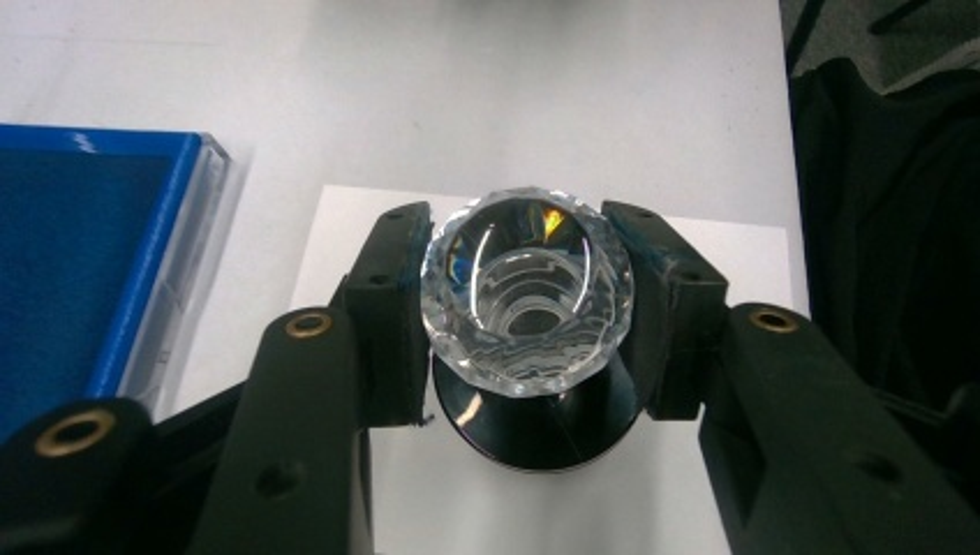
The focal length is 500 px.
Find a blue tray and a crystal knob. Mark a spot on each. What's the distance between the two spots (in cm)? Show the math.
Blue tray: pixel (93, 183), depth ≈ 15.6 cm
Crystal knob: pixel (525, 267), depth ≈ 10.5 cm
Gap in the image plane ≈ 13.4 cm
Depth gap = 15.6 − 10.5 = 5.1 cm
Straight-line distance = √(gap in the image plane² + depth gap²) = √(13.4² + 5.1²) = 14.3 cm
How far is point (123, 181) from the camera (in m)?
0.15
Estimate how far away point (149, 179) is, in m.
0.15
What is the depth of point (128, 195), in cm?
15.3
